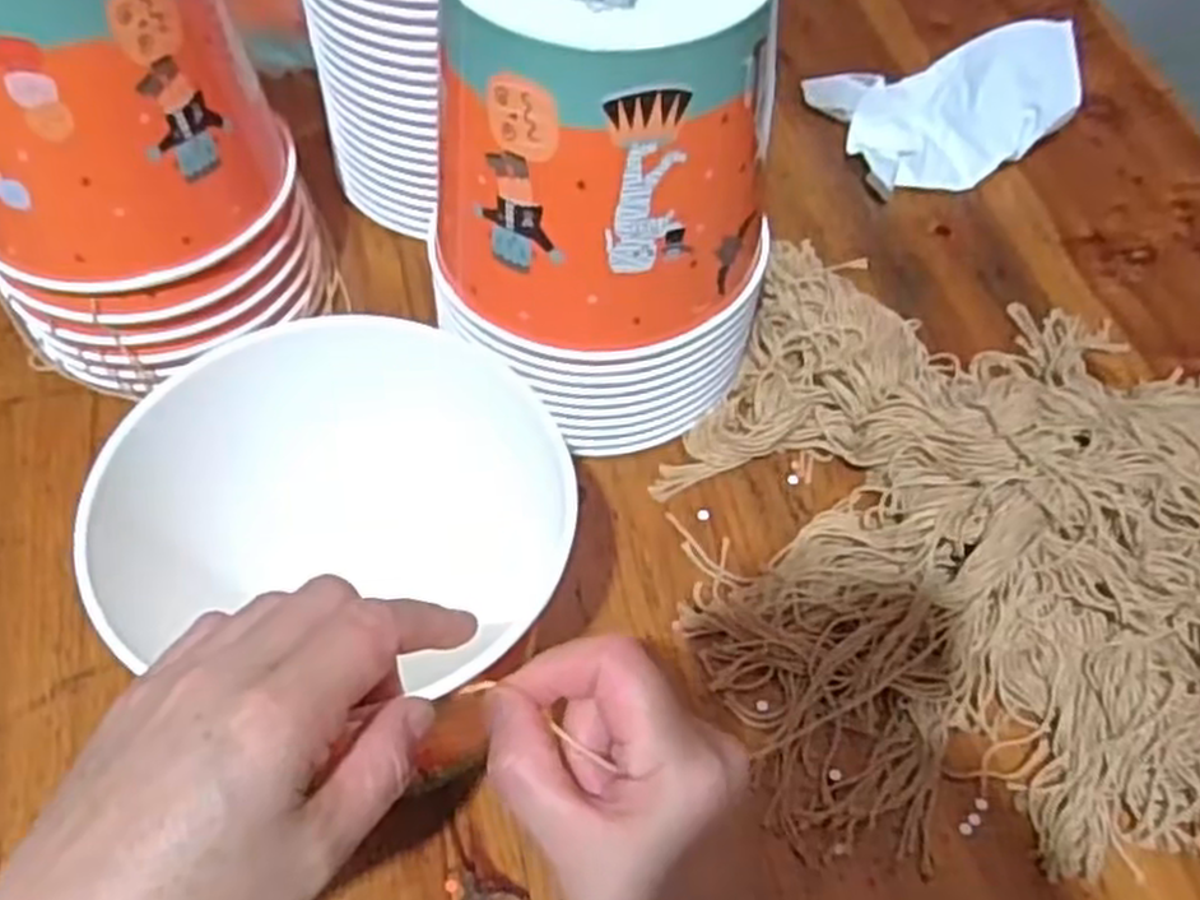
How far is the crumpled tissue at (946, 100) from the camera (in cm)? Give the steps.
Endpoints: (805, 104), (1075, 30)
Actual span: about 17.5 cm
Apparent span = sqrt((1075 - 805)^2 + (104 - 30)^2) = 280 px
Focal length: about 970 px
Depth = focal length * actual span / apparent span = 970 * 17.5 / 280 = 60.6 cm
